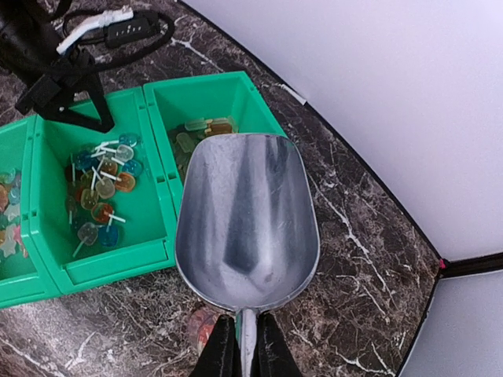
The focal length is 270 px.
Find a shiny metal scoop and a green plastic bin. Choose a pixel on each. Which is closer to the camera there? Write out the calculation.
Shiny metal scoop: at (247, 250), depth ~ 11.2 cm
Green plastic bin: at (144, 250), depth ~ 21.3 cm
Depths: 11.2 < 21.3
Closer: shiny metal scoop
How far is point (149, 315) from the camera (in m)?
0.305
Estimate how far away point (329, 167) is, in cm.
47.9
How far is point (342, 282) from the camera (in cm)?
41.3
